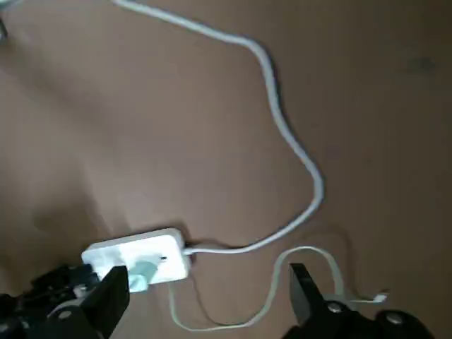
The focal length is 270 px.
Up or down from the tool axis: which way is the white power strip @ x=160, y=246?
down
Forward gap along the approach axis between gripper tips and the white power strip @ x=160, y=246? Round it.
29cm
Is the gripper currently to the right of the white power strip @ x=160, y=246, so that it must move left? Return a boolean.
true
